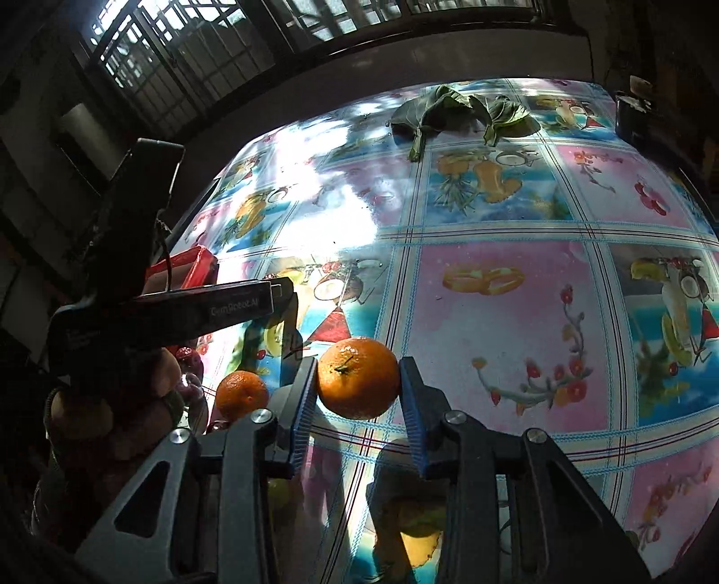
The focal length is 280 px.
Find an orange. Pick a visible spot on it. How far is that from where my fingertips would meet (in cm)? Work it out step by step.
Where the fingertips would meet: at (358, 372), depth: about 12.9 cm
Orange: at (358, 372), depth: about 10.4 cm
Forward = object depth - fingertip depth = 10.4 - 12.9 = -2.5 cm
Right of the fingertips: about 0.0 cm
Down from the fingertips: about -0.7 cm
Straight-line distance = sqrt(forward^2 + right^2 + down^2) = sqrt((-2.5)^2 + 0.0^2 + (-0.7)^2) = 2.6 cm
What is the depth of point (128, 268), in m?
0.085
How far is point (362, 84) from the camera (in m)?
0.948
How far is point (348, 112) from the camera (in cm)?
41.5
